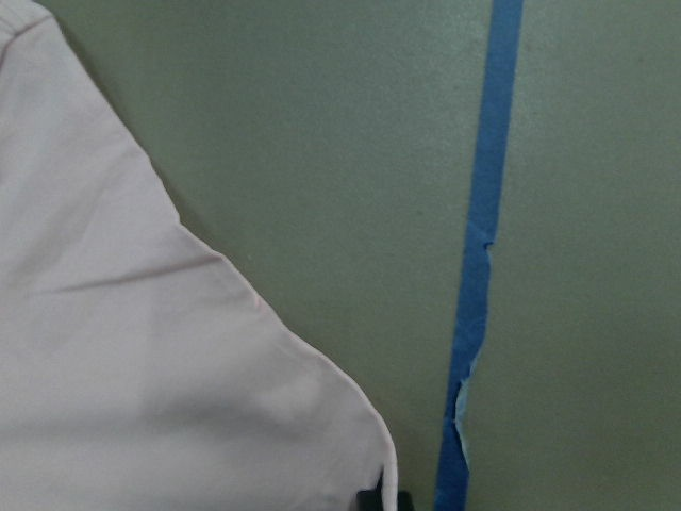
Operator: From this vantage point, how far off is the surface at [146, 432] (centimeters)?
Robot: around 16.3 centimetres
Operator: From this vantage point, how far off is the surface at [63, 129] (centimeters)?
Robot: around 17.2 centimetres
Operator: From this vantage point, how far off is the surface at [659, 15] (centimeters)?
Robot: around 16.6 centimetres
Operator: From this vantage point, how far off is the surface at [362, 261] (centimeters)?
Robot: around 16.4 centimetres
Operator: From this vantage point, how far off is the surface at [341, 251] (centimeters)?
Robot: around 16.5 centimetres
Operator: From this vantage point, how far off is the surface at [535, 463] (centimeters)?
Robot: around 15.6 centimetres
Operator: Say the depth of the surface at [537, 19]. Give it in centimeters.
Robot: around 16.8 centimetres
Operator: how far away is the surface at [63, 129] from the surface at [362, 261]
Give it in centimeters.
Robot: around 11.5 centimetres
